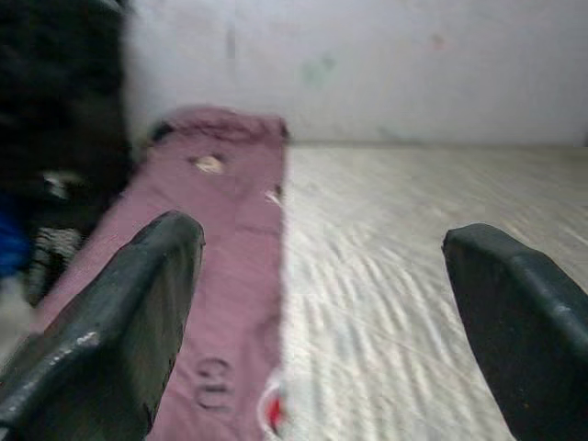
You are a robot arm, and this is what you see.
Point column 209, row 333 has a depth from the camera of 56.4 cm.
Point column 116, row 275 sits 6.6 cm from the camera.
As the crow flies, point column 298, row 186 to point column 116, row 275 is 101.9 cm.
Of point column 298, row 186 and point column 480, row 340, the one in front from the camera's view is point column 480, row 340.
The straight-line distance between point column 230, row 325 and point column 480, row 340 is 52.7 cm.
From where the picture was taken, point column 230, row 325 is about 57.4 cm away.
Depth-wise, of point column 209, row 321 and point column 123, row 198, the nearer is point column 209, row 321.
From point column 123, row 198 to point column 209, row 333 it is 52.3 cm.
